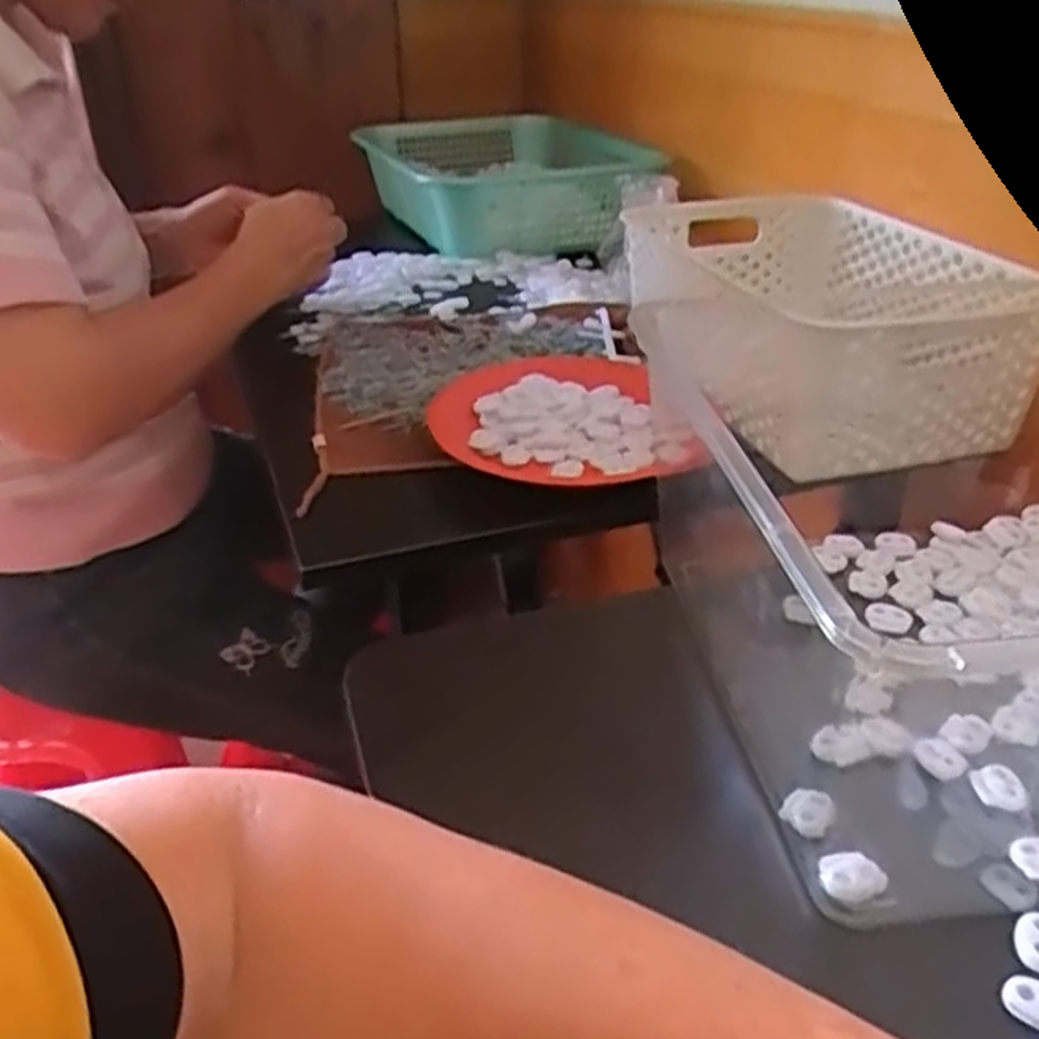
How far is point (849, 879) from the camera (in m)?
0.351
